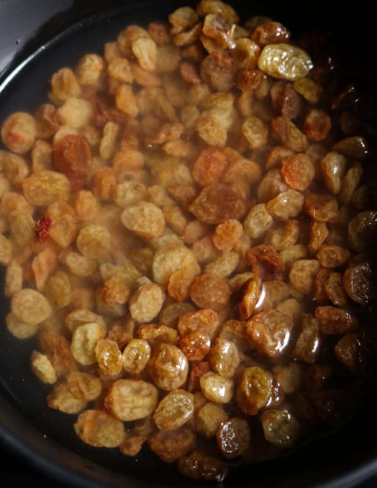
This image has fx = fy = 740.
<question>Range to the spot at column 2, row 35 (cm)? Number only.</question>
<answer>24</answer>
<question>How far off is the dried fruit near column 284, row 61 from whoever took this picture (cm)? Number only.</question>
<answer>23</answer>
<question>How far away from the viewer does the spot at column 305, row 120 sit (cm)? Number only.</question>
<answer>23</answer>
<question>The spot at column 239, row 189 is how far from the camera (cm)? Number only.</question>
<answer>21</answer>
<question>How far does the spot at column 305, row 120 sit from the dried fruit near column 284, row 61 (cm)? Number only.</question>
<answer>2</answer>
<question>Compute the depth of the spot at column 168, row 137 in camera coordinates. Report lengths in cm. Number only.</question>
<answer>22</answer>
